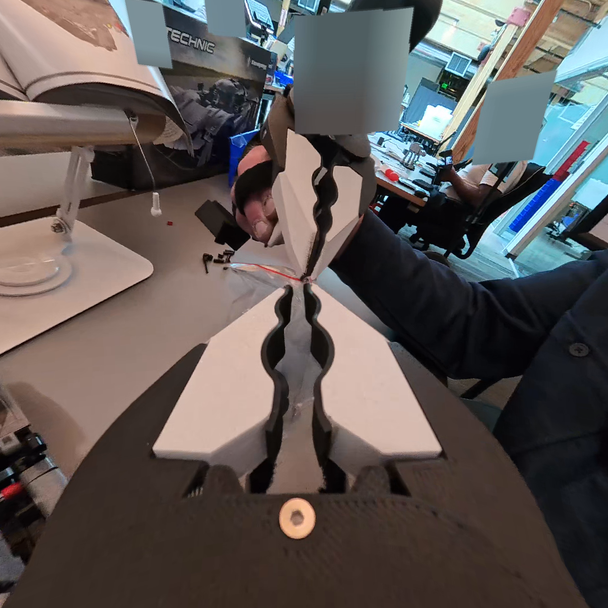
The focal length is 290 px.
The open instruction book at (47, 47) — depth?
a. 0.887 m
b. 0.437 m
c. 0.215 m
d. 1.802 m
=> c. 0.215 m
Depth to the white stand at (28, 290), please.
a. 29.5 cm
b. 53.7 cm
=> a. 29.5 cm
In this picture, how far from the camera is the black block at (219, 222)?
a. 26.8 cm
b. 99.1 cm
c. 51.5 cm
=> a. 26.8 cm
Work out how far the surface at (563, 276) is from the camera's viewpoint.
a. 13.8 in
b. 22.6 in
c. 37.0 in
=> a. 13.8 in
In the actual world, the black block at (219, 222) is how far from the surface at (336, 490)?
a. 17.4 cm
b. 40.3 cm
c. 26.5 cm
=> c. 26.5 cm
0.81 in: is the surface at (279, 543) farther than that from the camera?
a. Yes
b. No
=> a. Yes
